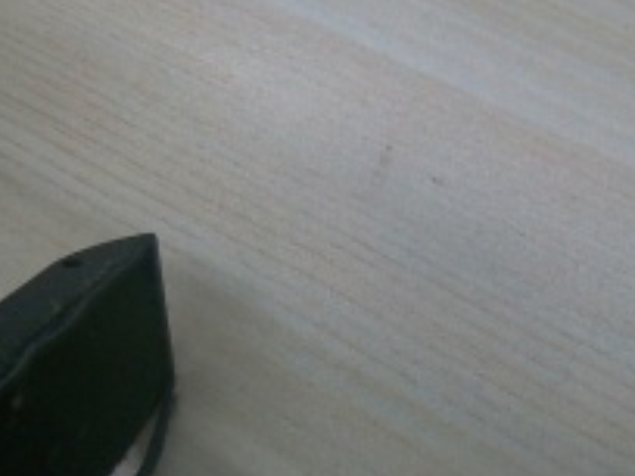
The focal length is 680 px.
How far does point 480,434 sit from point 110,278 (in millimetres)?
53

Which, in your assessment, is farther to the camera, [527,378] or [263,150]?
[263,150]

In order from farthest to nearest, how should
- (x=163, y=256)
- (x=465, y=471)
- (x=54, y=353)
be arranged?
(x=163, y=256) → (x=465, y=471) → (x=54, y=353)

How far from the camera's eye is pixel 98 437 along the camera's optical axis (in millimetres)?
76

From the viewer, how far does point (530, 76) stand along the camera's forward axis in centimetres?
11.6

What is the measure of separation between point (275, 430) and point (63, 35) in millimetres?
85

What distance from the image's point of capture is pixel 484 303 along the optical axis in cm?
10.0

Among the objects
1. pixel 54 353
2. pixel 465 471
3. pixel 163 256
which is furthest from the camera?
pixel 163 256

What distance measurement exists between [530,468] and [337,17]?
0.09 metres

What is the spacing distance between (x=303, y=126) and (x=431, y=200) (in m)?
0.03

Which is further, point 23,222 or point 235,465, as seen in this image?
point 23,222

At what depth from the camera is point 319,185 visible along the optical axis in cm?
11.3

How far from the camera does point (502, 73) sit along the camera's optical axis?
0.12 metres

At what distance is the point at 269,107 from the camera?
0.398 ft

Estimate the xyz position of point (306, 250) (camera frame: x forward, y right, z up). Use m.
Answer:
(0.109, -0.001, -0.002)

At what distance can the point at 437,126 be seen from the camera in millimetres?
115

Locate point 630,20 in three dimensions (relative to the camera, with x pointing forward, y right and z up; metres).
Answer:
(0.118, 0.058, 0.041)

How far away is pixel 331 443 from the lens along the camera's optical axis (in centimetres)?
9.6

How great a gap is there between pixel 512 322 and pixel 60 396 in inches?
2.38

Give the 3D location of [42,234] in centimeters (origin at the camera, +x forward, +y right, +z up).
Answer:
(11.8, -4.3, 0.1)

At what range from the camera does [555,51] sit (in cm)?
11.7

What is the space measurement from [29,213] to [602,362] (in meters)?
0.09

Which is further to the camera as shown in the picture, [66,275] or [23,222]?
[23,222]
